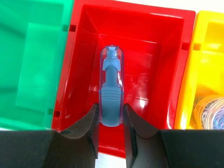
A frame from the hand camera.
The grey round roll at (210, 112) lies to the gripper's right.
